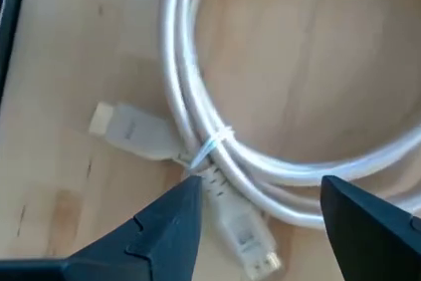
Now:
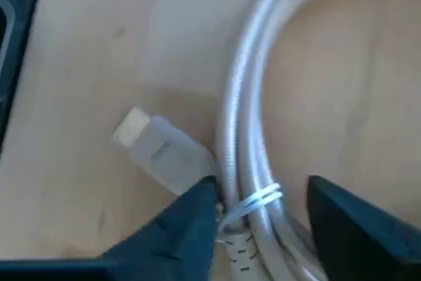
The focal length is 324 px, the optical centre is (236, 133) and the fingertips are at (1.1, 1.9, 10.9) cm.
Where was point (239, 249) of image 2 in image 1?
[210, 180]
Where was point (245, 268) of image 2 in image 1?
[219, 193]
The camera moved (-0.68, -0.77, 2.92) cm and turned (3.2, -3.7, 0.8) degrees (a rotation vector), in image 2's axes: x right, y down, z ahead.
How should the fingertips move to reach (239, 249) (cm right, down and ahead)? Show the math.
Match in image 1: (210, 180)
Lens distortion: small
With the camera's turn undone = (210, 180) rotated by (-3.2, 3.7, -0.8) degrees = (232, 199)
Parallax in y = 199 - 249 = -50 px
Pixels from centre = 199 - 133 = 66 px
Depth = (focal length · move down - pixels from centre · move ahead) / parallax = (324 · (-0.77) - 66 · 2.92) / (-50) = (-249.48 - 192.72) / (-50) = -442.2 / (-50) = 8.8 cm
Right of the camera = (x - centre x) · depth / focal length = (239 - 236) · 8.8 / 324 = 0.1 cm
Down from the camera = (y - centre y) · depth / focal length = (249 - 133) · 8.8 / 324 = 3.2 cm
Offset = (right, down, depth) - fingertips = (0.1, 3.2, 8.8) - (1.1, 1.9, 10.9) = (-1.0, 1.3, -2.1) cm
Would the fingertips close on that exact spot? yes
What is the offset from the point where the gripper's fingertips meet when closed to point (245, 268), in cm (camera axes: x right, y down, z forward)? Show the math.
Match in image 1: (219, 193)
Lens distortion: small
With the camera's turn undone = (219, 193) rotated by (-3.2, 3.7, -0.8) degrees = (241, 212)
Parallax in y = 212 - 268 = -56 px
Pixels from centre = 212 - 133 = 79 px
Depth = (focal length · move down - pixels from centre · move ahead) / parallax = (324 · (-0.77) - 79 · 2.92) / (-56) = (-249.48 - 230.68) / (-56) = -480.16 / (-56) = 8.6 cm
Right of the camera = (x - centre x) · depth / focal length = (245 - 236) · 8.6 / 324 = 0.2 cm
Down from the camera = (y - centre y) · depth / focal length = (268 - 133) · 8.6 / 324 = 3.6 cm
Offset = (right, down, depth) - fingertips = (0.2, 3.6, 8.6) - (1.1, 1.9, 10.9) = (-0.9, 1.7, -2.3) cm
Would the fingertips close on that exact spot? maybe
